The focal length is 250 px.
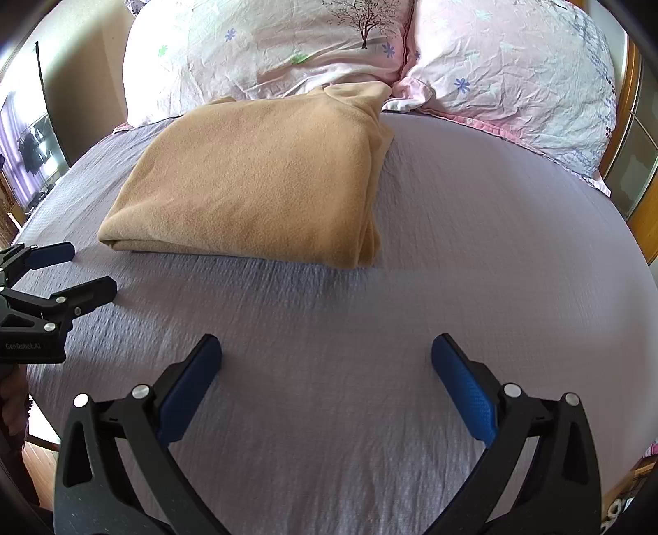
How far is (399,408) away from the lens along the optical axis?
0.094m

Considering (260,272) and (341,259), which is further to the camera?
(260,272)

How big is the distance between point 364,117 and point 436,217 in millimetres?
84

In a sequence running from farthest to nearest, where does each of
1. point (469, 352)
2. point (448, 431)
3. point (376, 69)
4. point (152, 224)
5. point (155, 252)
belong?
point (376, 69) > point (155, 252) > point (152, 224) > point (469, 352) > point (448, 431)

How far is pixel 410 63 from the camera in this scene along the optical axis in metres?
0.282

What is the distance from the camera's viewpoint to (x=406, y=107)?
0.300 m

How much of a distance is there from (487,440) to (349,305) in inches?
3.48

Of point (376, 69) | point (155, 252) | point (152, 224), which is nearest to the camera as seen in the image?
point (152, 224)

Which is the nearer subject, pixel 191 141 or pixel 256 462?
pixel 256 462

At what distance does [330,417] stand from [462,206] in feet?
0.560

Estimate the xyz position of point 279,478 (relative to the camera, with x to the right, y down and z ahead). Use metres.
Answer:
(-0.019, 0.083, 0.076)

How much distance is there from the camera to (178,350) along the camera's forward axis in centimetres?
10.8

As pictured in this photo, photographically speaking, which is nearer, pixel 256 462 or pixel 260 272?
pixel 256 462

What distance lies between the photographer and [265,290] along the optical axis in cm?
13.0

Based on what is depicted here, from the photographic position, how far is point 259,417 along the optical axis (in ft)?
0.303

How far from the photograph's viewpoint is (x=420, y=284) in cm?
13.1

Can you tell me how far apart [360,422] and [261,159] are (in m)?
0.143

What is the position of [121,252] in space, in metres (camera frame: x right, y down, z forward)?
(-0.157, -0.015, 0.147)

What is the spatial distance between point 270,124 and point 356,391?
0.545ft

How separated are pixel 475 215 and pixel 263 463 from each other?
206 millimetres

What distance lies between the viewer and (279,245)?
0.114 metres

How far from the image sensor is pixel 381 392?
99 mm

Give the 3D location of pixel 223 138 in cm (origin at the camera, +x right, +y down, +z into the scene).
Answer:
(-7.2, -9.3, 14.9)
